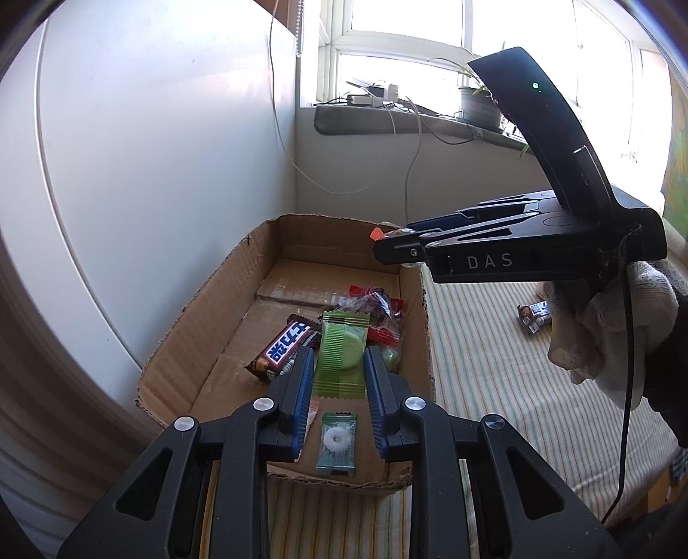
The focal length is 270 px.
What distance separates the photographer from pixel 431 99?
1.071 m

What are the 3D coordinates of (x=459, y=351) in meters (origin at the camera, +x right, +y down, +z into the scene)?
(0.117, 0.063, 0.234)

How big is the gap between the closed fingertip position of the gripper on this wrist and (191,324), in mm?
122

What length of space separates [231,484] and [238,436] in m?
0.018

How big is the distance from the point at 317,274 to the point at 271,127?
0.307m

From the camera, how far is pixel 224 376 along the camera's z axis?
0.194 meters

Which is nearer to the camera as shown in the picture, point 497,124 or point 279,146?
point 279,146

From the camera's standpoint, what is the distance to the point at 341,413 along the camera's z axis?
177mm

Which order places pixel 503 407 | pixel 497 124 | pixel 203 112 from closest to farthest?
pixel 503 407 < pixel 203 112 < pixel 497 124

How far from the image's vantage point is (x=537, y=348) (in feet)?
0.759

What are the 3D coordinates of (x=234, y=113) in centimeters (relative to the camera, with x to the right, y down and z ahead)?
(-13.4, -22.2, 26.8)

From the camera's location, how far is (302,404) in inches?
3.26

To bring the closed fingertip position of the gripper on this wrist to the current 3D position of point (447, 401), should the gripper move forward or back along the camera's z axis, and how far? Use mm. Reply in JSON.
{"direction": "forward", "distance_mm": 59}

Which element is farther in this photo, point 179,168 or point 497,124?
point 497,124

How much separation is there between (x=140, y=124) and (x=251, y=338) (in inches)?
8.20

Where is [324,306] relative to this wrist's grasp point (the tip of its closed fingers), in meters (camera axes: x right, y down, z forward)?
(-0.015, -0.014, 0.137)

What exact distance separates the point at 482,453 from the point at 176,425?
9.1 cm

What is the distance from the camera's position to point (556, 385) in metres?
0.191

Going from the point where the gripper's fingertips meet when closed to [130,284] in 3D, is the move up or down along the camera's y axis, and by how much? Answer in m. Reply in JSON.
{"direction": "up", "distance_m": 0.036}

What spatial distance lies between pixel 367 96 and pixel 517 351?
70.8cm

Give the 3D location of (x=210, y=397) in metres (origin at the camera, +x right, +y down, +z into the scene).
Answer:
(-0.102, 0.088, 0.178)

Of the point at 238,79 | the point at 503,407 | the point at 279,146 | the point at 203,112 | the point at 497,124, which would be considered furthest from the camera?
the point at 497,124

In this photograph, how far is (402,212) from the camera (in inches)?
27.14

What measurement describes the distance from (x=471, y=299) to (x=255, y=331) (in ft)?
0.806

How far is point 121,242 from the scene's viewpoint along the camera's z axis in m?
0.135

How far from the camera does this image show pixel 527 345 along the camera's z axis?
23.5 centimetres

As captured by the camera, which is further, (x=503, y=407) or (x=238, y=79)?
(x=238, y=79)
